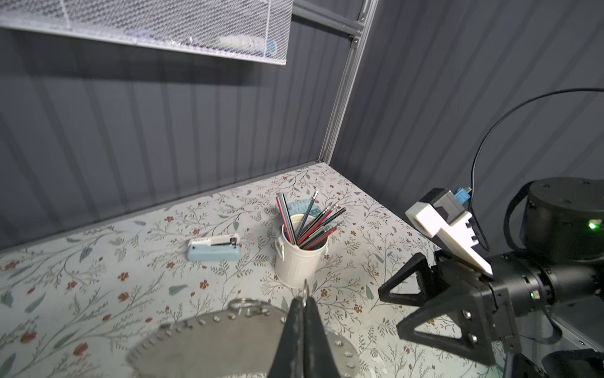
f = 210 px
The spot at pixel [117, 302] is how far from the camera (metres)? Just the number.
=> 0.358
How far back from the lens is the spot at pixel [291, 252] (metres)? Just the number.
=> 0.392
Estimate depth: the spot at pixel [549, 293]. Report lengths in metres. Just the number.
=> 0.213
